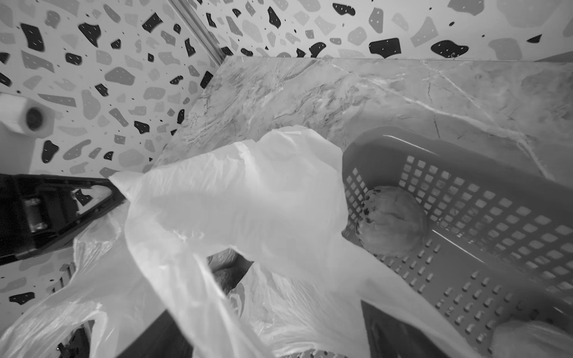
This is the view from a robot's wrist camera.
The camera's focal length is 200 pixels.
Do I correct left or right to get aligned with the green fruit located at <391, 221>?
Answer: Right
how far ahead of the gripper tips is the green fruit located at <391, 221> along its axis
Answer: Roughly 9.9 cm
